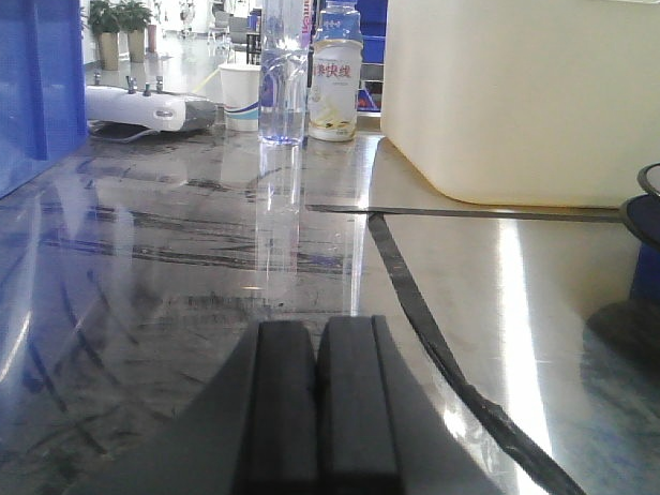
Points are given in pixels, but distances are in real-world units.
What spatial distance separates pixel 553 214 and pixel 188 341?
0.360 m

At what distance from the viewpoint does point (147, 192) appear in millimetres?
452

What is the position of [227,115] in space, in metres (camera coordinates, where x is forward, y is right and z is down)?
(0.704, -0.138, -0.179)

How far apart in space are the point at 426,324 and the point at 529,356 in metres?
0.054

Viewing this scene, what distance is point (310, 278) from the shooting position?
0.335m

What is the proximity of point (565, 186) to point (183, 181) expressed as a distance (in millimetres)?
349

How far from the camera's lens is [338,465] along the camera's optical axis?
2.82 inches

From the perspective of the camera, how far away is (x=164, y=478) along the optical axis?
0.063 m

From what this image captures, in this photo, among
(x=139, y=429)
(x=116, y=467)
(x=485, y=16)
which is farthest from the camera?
(x=485, y=16)

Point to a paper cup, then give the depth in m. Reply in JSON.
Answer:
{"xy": [239, 96], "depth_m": 0.689}

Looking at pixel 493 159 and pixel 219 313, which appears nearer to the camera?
pixel 219 313

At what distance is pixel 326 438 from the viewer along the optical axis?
7.7 cm

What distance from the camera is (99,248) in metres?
0.346

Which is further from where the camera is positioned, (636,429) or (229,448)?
(636,429)

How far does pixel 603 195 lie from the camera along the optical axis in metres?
0.494

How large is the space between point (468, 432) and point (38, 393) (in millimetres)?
178

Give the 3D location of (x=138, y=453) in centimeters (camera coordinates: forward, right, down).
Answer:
(6.8, -2.4, 2.6)

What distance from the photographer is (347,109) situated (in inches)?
26.88
